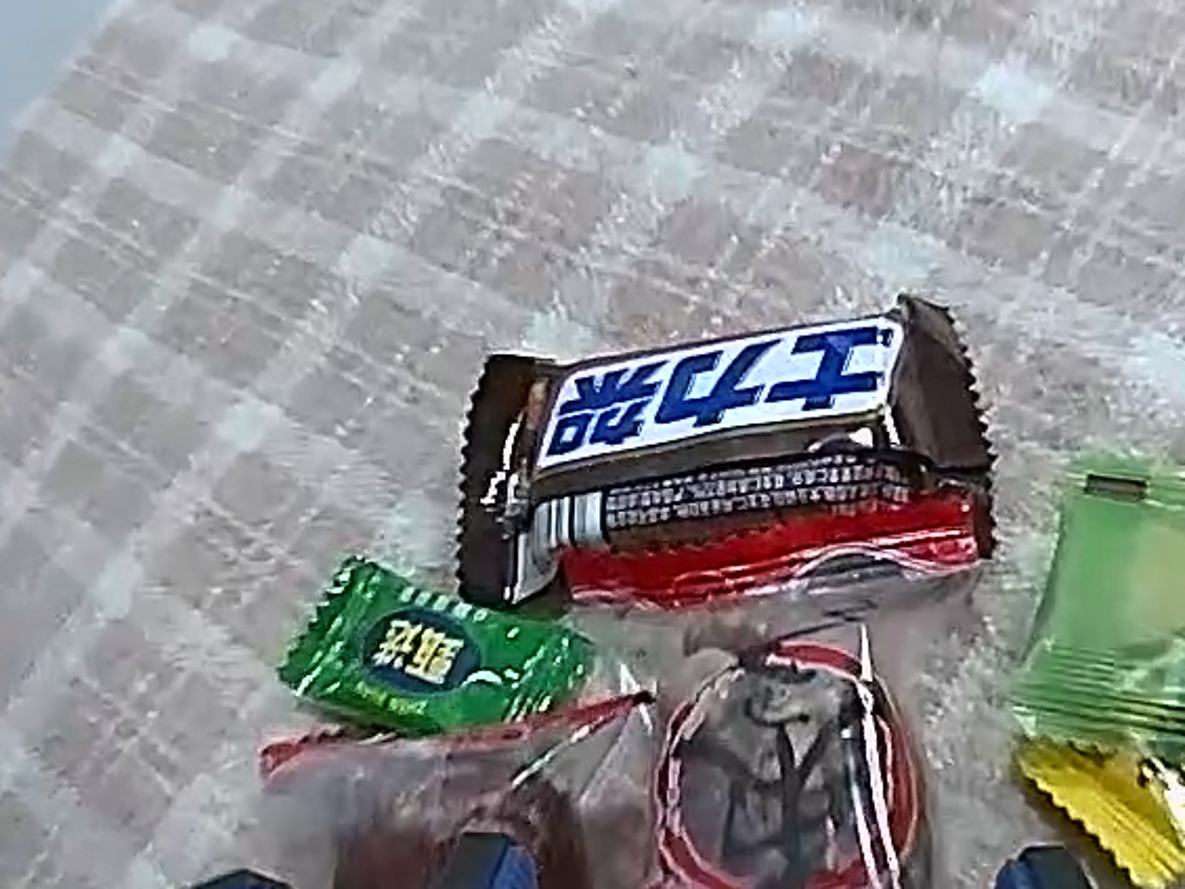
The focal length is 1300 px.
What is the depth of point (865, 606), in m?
0.180
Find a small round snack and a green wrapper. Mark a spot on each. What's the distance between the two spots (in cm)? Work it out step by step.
Small round snack: at (785, 778), depth ≈ 14.3 cm
Green wrapper: at (401, 655), depth ≈ 18.9 cm
Offset in the image plane ≈ 5.7 cm
Depth offset = 18.9 − 14.3 = 4.6 cm
Distance = √(offset in the image plane² + depth offset²) = √(5.7² + 4.6²) = 7.3 cm
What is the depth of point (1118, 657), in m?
0.156
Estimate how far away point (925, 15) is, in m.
0.222
